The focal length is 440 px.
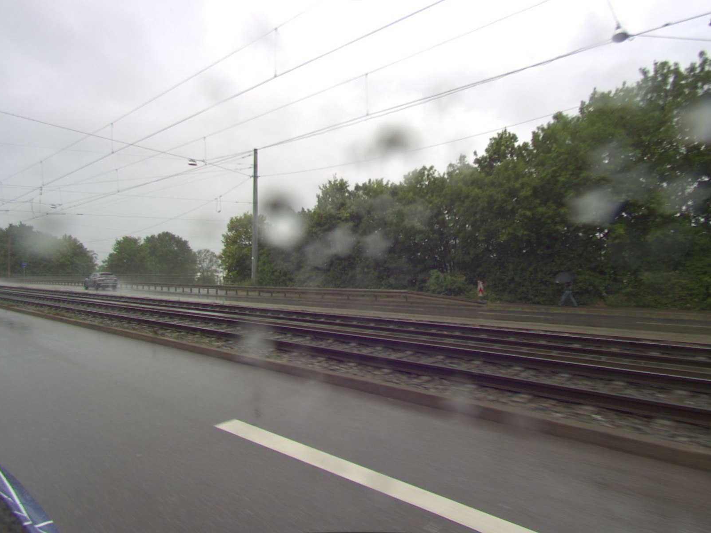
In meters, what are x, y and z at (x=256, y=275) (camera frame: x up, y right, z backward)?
(-0.69, -8.31, -37.22)

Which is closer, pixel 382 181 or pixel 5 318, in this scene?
pixel 5 318

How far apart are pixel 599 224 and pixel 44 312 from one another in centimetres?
2370

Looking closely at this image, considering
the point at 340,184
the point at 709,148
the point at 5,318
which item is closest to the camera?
the point at 5,318

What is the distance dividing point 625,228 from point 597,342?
13.6 meters

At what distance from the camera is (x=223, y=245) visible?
45.4 meters

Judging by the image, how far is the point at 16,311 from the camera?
667 inches

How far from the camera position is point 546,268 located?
22893 mm

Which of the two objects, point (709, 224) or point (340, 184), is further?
point (340, 184)

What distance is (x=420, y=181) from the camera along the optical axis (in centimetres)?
3137

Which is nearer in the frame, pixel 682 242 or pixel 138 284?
pixel 682 242

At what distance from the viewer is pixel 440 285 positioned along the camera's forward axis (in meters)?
26.7

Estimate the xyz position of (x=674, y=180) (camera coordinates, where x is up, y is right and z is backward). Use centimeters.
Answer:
(481, 1834, -2527)

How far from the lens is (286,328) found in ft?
34.2

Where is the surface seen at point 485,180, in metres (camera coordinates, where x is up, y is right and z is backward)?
(4.88, 7.59, -25.81)

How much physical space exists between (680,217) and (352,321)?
1646 centimetres

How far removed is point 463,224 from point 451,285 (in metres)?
3.68

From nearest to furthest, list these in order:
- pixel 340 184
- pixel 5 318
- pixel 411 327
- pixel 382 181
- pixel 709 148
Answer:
pixel 411 327 → pixel 5 318 → pixel 709 148 → pixel 382 181 → pixel 340 184

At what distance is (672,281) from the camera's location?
19.8 meters

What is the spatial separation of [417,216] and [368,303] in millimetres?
7148

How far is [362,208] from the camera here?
108ft

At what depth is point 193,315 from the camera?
14496mm

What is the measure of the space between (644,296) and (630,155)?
20.8 ft
